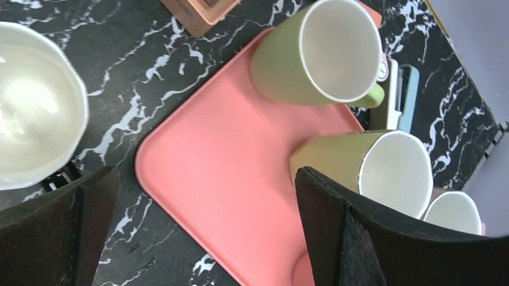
left or right of the gripper, the white cup seen at <1, 96>? Reply in plain English.
From what I can see, left.
Along the gripper's pointing direction, how far is the fingertip plane from the white cup seen at <1, 96>? Round it. Reply in plain English.
8 cm along the approach axis.
whats the distance gripper tips -> the pink tray seen at <211, 159>
Round it. Reply in plain English.
Approximately 16 cm.
